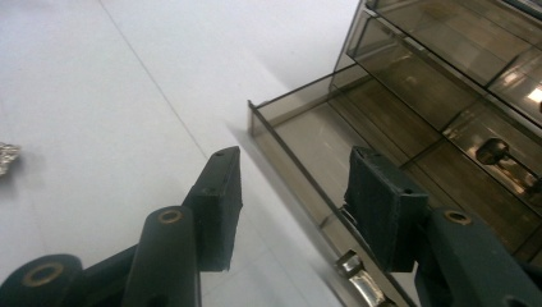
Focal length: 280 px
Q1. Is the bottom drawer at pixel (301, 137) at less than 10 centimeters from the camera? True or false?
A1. false

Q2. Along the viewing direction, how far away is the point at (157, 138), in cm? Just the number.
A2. 17.9

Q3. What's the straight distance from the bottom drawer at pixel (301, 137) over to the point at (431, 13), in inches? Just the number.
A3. 3.9

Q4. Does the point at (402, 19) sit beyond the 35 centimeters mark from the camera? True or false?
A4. false

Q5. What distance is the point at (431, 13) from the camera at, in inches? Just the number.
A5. 5.3

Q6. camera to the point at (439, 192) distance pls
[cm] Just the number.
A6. 17.0

